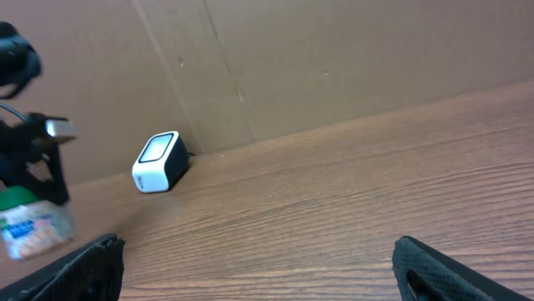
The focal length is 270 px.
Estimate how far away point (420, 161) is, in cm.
40.6
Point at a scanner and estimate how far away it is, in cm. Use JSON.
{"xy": [160, 160], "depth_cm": 56.6}
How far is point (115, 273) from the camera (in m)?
0.091
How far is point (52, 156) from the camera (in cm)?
32.9
